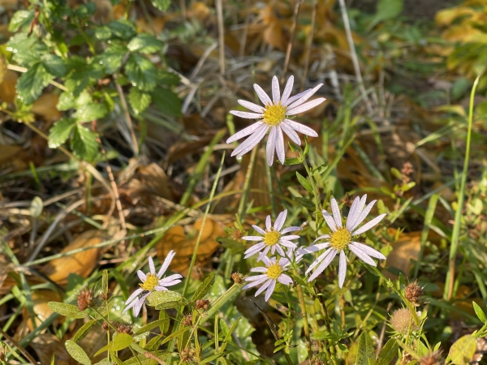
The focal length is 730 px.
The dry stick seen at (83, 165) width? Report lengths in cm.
0.3 cm
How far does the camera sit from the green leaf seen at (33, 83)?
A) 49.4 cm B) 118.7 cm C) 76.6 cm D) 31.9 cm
D) 31.9 cm
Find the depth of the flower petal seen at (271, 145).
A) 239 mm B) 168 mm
A) 239 mm
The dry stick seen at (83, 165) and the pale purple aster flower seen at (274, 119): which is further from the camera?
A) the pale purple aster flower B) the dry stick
B) the dry stick
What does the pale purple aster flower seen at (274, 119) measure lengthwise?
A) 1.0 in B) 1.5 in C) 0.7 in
B) 1.5 in
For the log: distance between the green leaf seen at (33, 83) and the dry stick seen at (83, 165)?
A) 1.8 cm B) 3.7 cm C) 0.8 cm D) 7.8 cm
D) 7.8 cm
